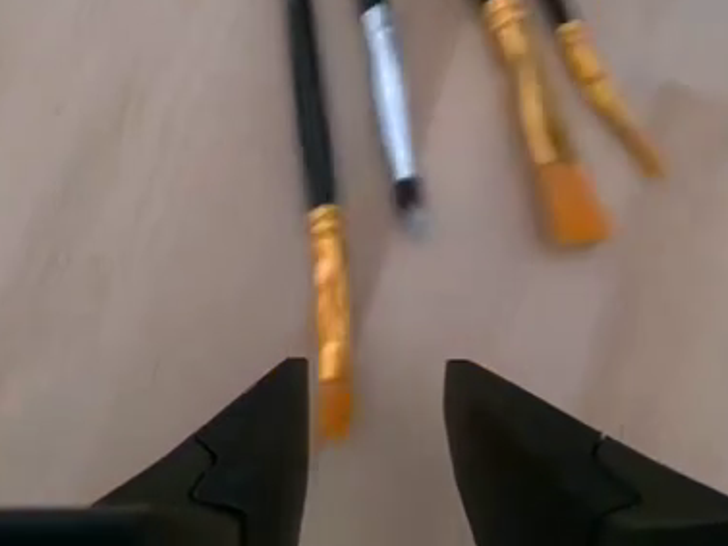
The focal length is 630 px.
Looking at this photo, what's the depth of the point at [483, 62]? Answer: 15 centimeters
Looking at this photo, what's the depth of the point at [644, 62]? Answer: 15 centimeters
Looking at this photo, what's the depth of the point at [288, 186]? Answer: 14 centimeters
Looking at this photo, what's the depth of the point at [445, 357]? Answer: 13 centimeters
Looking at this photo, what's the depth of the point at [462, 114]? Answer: 14 centimeters
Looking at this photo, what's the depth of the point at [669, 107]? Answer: 15 centimeters
